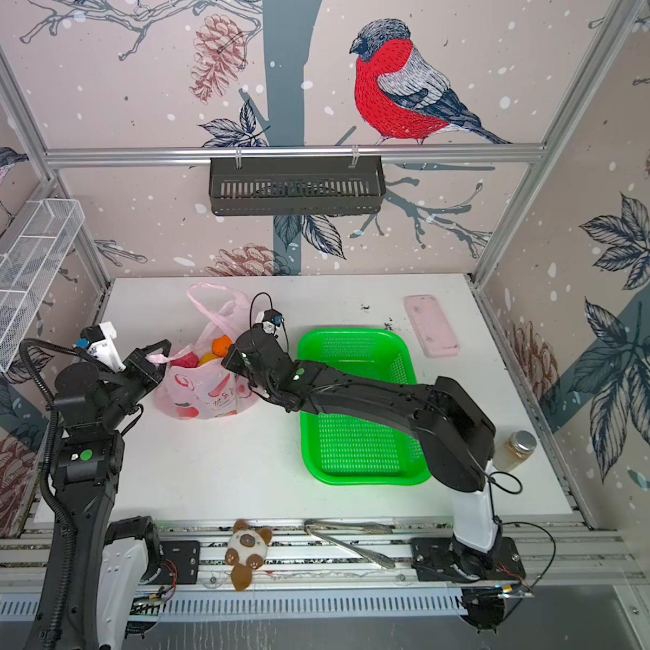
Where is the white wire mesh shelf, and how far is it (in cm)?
(5, 298), 77.9 cm
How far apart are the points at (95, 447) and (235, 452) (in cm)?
41.3
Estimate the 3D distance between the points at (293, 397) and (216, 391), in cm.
24.3
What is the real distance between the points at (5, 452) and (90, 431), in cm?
43.7
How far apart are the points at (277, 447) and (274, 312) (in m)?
0.32
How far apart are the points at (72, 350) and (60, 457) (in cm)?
17.2
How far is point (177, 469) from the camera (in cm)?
89.0
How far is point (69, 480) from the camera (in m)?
0.51
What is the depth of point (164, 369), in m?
0.69
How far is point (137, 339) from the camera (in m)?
1.10
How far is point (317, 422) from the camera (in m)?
0.93
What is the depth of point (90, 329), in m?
0.65
